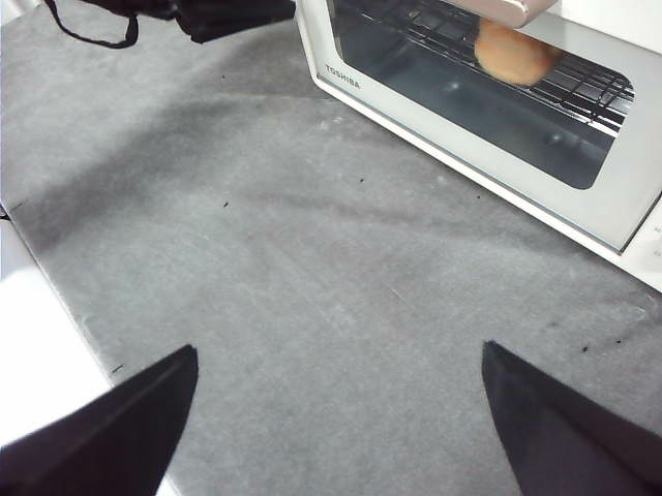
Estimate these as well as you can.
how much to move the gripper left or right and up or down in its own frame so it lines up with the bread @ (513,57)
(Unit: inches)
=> 4.1 in right and 3.0 in up
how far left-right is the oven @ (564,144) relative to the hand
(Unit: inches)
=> 6.8 in right
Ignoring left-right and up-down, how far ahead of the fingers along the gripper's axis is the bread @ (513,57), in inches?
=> 7.9 in
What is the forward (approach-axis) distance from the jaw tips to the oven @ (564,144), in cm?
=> 26.2 cm
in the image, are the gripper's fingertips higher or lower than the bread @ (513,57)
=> lower
